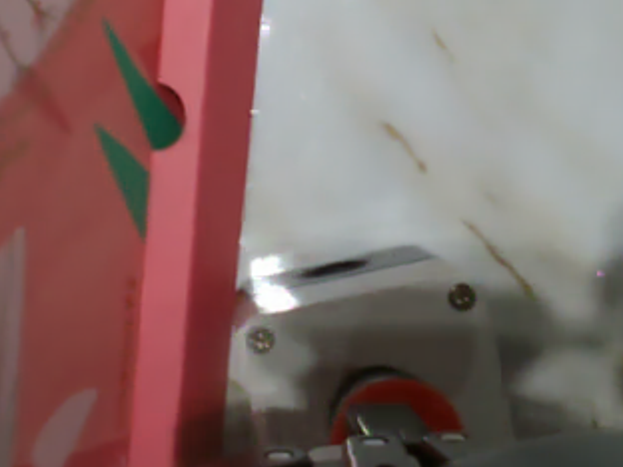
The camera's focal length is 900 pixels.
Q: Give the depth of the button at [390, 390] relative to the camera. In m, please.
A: 0.219 metres
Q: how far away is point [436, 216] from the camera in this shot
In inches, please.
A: 12.5 inches
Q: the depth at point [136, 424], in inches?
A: 11.4 inches
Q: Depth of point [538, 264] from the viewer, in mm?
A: 323 millimetres
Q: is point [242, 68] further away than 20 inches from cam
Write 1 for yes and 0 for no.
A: 0
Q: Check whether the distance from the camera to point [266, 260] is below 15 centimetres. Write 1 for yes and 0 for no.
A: 0
